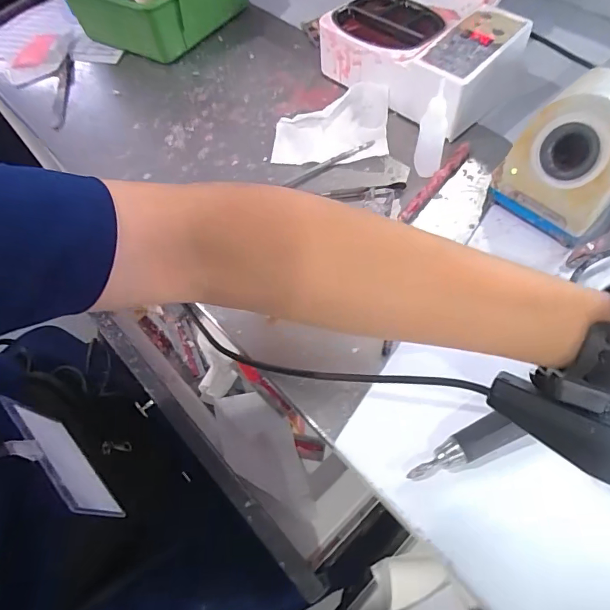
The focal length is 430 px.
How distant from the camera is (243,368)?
0.472 metres

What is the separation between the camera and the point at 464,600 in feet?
1.005

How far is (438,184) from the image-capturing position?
379 mm

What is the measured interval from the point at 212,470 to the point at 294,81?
0.418 metres

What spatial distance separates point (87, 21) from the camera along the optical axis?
55.6 centimetres

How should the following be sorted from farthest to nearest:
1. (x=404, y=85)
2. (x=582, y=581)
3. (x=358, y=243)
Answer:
(x=404, y=85) > (x=582, y=581) > (x=358, y=243)

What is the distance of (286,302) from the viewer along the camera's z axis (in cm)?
22.4

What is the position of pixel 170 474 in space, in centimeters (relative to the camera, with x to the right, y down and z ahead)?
(-16.7, 21.4, 55.4)

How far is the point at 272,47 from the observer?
0.539 metres

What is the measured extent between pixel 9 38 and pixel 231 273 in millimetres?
633

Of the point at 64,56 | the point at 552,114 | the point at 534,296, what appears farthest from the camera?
the point at 64,56

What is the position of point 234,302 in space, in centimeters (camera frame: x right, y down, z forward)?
(-3.7, -0.1, 23.7)

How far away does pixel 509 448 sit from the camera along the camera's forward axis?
26.4cm

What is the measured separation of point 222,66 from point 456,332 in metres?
0.461

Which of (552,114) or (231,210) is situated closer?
(231,210)

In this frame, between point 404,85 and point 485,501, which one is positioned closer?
point 485,501

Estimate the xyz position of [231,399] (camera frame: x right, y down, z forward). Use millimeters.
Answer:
(-76, 102, 466)

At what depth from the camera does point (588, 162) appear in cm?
29.9

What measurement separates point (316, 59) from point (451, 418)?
443mm

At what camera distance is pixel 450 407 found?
0.283 metres

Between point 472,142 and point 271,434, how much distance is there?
0.355 meters

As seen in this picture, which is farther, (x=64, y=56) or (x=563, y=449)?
(x=64, y=56)

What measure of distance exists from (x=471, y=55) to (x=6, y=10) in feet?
2.189
